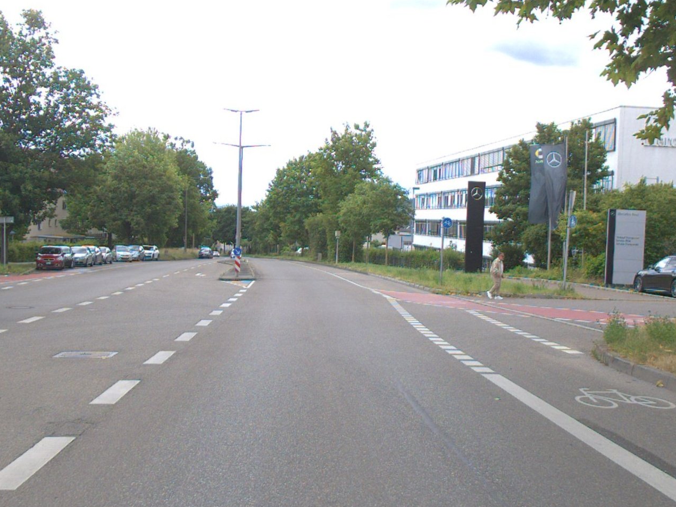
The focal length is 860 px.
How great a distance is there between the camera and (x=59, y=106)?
5466cm

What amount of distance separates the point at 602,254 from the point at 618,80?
30179mm

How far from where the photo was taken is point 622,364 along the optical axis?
11651 millimetres

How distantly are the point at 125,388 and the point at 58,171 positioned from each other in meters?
50.1

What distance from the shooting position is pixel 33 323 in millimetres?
16823

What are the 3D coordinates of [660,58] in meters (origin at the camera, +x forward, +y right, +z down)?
(9.69, 3.59, -2.08)

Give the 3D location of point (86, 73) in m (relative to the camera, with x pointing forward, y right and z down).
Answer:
(58.78, -17.32, -11.87)

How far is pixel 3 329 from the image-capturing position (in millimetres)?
15464

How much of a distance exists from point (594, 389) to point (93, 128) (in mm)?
50400

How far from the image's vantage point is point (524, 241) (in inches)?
2124

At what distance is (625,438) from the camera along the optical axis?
23.4ft

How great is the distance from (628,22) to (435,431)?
198 inches

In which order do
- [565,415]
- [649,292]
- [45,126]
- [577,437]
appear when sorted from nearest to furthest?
[577,437] → [565,415] → [649,292] → [45,126]

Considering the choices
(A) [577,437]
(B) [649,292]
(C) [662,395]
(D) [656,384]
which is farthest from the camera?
(B) [649,292]

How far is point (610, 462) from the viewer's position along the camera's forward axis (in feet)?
20.8

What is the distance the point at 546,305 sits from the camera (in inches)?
1005

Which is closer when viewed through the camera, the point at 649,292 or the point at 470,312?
the point at 470,312

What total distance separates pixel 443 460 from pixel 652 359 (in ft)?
18.9

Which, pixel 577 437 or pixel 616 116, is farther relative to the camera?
pixel 616 116

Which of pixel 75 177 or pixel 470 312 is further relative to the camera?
pixel 75 177

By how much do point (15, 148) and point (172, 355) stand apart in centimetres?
4537

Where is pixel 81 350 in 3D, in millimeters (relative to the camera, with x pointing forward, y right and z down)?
(12881, -3888, 1395)

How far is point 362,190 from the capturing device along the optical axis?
220ft
